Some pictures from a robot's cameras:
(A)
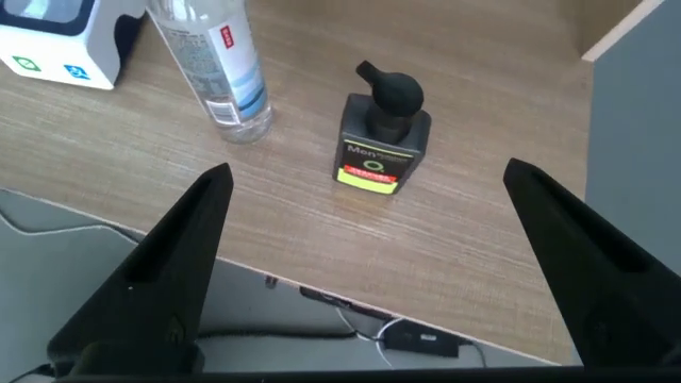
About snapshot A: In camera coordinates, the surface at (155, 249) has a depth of 8 cm.
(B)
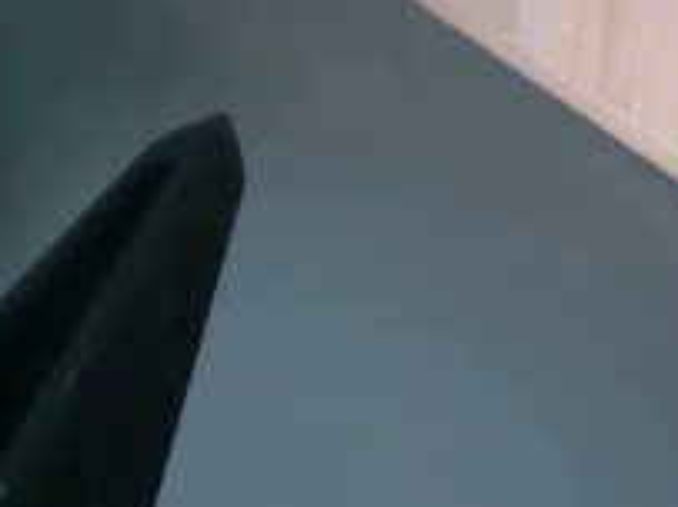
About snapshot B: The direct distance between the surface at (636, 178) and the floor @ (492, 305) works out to 20 cm.
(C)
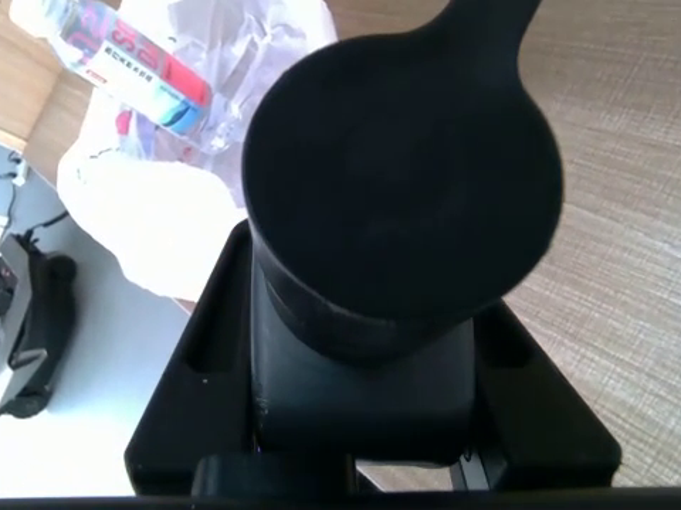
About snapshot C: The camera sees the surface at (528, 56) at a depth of 30 cm.
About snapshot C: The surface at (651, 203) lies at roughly 25 cm from the camera.
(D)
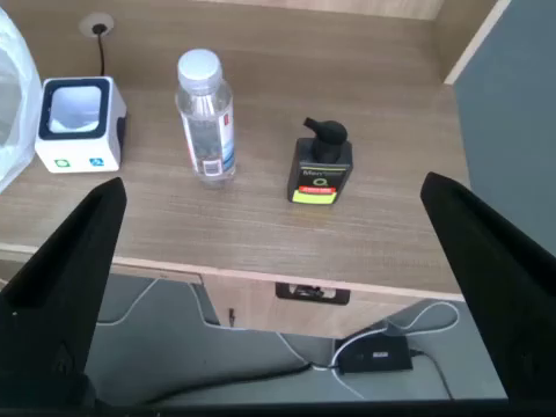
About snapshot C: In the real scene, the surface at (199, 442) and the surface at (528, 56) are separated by 31 cm, point to point.
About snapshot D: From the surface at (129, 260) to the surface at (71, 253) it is 39 cm.
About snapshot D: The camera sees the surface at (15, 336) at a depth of 6 cm.
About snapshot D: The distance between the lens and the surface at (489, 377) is 113 cm.
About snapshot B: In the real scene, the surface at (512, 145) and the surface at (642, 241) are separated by 17 cm, point to point.
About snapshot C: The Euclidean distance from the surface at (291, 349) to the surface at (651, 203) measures 25 cm.
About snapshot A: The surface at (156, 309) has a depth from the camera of 7 cm.
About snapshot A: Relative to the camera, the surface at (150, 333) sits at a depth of 7 cm.
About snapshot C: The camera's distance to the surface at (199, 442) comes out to 7 cm.
